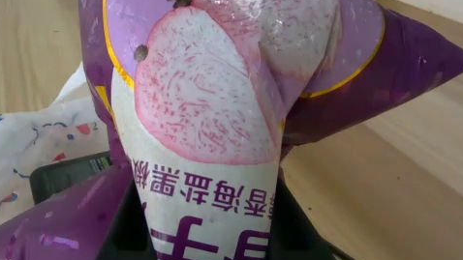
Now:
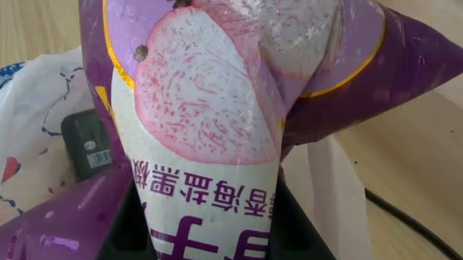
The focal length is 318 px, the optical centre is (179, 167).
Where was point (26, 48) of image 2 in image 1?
[5, 99]
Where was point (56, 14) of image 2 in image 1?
[37, 66]
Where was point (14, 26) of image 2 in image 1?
out of view
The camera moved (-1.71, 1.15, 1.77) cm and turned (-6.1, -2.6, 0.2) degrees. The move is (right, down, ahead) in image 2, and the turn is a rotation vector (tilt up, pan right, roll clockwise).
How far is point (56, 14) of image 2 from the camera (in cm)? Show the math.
In image 1: (37, 66)
Lens distortion: small
Without the rotation = (37, 66) rotated by (6.1, 2.6, -0.2) degrees = (48, 30)
Disparity in y = 30 - 14 = 16 px
Pixels from centre = 30 - 167 = -137 px
Depth = (focal length * move down - pixels from centre * move ahead) / disparity = (318 * 1.15 - (-137) * 1.77) / 16 = (365.7 - (-242.49)) / 16 = 608.19 / 16 = 38.0 cm
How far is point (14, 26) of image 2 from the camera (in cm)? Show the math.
In image 1: out of view, so can't triangulate
Estimated depth ~ 35.9 cm
